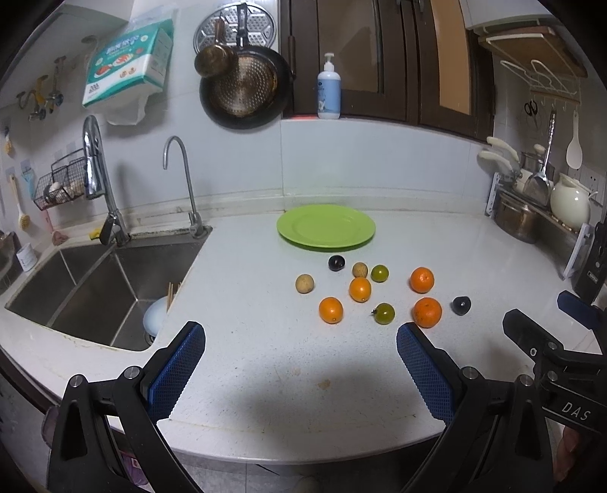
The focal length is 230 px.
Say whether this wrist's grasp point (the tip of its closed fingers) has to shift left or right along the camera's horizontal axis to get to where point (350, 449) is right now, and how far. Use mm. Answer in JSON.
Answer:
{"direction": "right", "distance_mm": 46}

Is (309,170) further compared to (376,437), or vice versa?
(309,170)

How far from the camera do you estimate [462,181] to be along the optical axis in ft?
1.94

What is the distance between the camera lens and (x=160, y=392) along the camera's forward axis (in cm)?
6.1

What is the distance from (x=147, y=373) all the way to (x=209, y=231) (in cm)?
51.9

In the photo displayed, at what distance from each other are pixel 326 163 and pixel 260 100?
0.23 m

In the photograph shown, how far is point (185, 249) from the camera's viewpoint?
0.53m

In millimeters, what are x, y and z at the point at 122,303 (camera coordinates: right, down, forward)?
(-533, 138, 540)

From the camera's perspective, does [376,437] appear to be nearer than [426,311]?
Yes

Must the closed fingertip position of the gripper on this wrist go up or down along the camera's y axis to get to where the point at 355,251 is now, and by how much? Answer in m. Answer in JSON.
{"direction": "up", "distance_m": 0.046}

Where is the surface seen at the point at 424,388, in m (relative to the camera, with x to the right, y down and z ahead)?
(0.049, 0.052, 0.073)

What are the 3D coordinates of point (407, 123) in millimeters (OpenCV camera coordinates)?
(317, -397, 558)

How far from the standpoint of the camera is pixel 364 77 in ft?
1.65

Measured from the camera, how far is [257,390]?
214mm

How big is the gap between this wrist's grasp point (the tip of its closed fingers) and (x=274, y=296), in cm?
21.5

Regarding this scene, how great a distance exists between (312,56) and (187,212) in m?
0.56

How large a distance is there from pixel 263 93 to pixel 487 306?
612 millimetres

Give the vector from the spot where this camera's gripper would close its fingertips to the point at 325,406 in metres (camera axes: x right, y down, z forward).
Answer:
(0.025, 0.115, 0.068)

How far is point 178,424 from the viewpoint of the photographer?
168mm

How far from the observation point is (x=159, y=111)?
0.44 metres

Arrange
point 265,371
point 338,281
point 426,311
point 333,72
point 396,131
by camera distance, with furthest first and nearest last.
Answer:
point 396,131
point 333,72
point 338,281
point 426,311
point 265,371

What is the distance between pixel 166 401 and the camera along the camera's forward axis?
0.06 meters

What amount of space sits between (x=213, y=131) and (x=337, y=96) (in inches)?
12.77

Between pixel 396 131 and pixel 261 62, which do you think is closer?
pixel 261 62

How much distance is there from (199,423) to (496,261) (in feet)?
2.04

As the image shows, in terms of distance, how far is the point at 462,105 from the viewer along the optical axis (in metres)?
0.51

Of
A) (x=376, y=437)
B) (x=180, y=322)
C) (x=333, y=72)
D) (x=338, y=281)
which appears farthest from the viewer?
(x=333, y=72)
